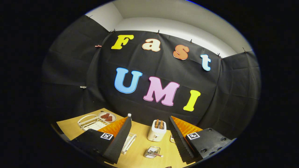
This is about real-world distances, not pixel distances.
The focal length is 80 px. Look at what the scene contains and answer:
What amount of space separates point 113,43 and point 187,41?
39.14 inches

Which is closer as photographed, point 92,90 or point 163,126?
point 163,126

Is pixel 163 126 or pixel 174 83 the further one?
pixel 174 83

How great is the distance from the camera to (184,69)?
0.791 metres

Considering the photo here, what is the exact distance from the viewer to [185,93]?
805 mm

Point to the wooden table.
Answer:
(139, 145)

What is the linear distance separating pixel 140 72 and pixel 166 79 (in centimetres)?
29.8

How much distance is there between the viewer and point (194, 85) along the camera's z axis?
794 millimetres

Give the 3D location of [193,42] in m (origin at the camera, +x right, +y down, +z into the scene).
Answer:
(0.588, -0.726, 0.772)

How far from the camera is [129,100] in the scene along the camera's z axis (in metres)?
0.831

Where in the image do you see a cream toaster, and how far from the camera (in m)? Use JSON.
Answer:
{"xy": [156, 131], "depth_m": 0.475}

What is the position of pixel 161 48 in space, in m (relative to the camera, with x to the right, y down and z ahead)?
(0.115, -0.516, 0.780)

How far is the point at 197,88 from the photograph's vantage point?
0.793 m

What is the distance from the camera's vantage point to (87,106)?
0.775m

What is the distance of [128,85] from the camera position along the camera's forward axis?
0.818m

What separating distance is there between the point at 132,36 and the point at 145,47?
0.284 metres

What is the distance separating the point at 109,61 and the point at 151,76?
573 millimetres

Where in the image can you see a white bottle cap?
(129,115)

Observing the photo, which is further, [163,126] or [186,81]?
[186,81]

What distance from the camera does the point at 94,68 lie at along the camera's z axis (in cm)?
78.3

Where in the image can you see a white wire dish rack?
(89, 122)

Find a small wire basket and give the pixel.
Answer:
(151, 152)
